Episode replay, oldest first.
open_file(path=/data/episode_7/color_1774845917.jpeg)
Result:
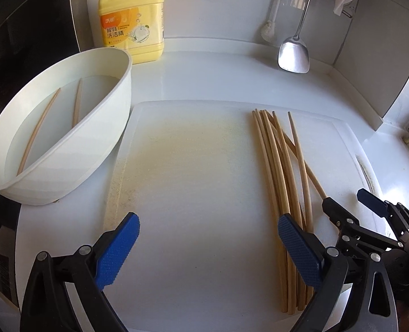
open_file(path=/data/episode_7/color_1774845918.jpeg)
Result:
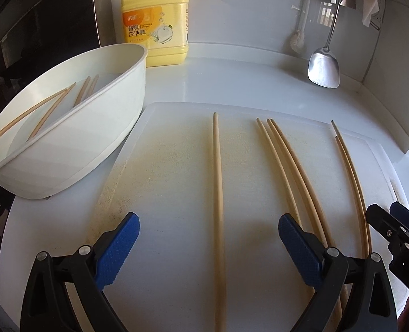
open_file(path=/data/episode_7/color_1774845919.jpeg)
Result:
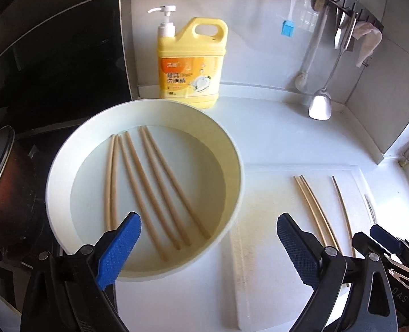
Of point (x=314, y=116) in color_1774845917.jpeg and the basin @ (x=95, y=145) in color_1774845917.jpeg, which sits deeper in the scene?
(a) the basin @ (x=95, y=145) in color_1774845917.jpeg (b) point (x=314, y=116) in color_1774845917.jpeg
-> b
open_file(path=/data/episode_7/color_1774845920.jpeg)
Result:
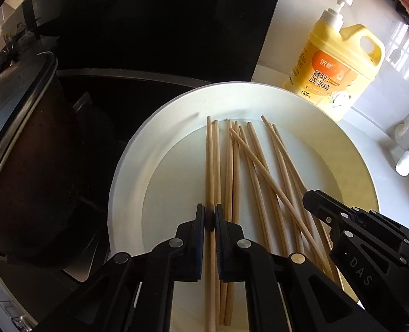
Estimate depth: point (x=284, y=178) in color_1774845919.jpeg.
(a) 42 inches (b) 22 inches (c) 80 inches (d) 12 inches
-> d
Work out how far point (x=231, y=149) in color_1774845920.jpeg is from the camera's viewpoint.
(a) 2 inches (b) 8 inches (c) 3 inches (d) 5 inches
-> b
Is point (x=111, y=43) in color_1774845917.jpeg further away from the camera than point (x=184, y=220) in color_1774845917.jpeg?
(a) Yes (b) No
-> a
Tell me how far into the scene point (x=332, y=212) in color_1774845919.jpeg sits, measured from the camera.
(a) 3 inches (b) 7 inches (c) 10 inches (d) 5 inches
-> c
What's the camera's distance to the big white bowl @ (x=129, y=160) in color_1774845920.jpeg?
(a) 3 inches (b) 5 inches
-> b
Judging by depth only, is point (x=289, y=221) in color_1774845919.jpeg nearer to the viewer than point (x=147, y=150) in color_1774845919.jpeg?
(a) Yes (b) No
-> a
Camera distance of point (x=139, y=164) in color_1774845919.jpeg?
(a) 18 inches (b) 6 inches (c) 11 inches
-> c
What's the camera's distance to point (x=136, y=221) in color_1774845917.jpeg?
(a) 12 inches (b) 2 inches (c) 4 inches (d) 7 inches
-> c
